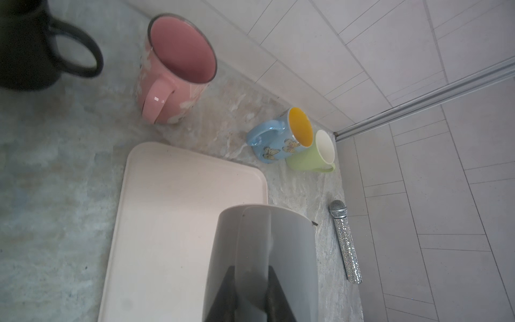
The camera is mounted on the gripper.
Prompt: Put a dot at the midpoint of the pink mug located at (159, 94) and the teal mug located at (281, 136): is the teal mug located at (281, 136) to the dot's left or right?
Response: right

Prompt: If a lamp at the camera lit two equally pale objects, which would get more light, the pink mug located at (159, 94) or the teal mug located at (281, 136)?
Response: the pink mug

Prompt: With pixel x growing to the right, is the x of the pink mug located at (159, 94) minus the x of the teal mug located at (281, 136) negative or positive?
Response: negative

